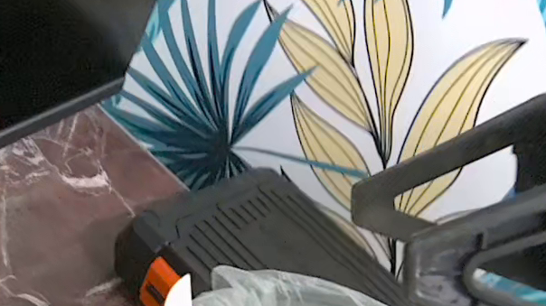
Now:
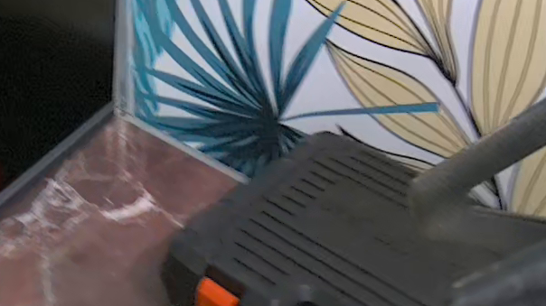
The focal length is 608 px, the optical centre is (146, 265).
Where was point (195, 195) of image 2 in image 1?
[145, 188]
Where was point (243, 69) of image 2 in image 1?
[212, 92]
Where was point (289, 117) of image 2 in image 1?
[240, 147]
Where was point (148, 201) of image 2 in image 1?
[104, 179]
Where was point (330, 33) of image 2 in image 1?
[297, 88]
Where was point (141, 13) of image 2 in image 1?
hidden
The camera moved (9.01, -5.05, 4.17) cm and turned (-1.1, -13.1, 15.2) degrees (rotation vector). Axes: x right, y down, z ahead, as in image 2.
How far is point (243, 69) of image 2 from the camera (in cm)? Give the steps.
Same point in image 1: (212, 92)
Lens distortion: small, but non-square pixels can throw off triangulation
Depth ≈ 74.8 cm
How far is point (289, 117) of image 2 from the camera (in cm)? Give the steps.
Same point in image 1: (240, 147)
Lens distortion: small, but non-square pixels can throw off triangulation
Depth ≈ 73.7 cm
